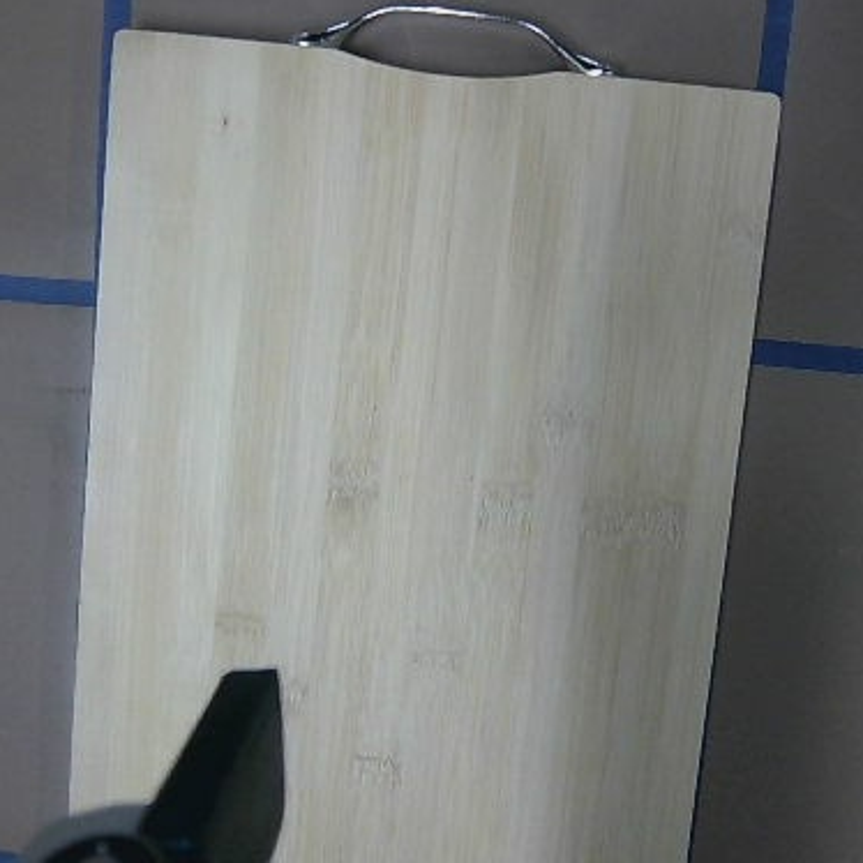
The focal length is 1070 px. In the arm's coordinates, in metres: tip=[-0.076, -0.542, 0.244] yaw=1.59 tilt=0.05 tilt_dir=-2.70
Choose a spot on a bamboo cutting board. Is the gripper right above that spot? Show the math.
Bamboo cutting board: pixel (425, 326)
Spot straight below the gripper: (569, 426)
Error right in the picture: about -0.052 m
Error up in the picture: about 0.038 m
Picture right, in the arm's axes = (cos(yaw), sin(yaw)) = (cos(1.59), sin(1.59)) = (-0.019, 1.000)
Picture up, in the arm's axes = (-sin(yaw), cos(yaw)) = (-1.000, -0.019)
Move = error right * picture right + error up * picture up = -0.052 * (-0.019, 1.000) + 0.038 * (-1.000, -0.019) = (-0.037, -0.053) m
Goal = tip + move = (-0.076, -0.542) + (-0.037, -0.053) = (-0.113, -0.595) m
Length of the move = sqrt((-0.037)^2 + (-0.053)^2) = 0.065 m
Lined up (within 0.02 m)? 0.065 >= 0.02, so no
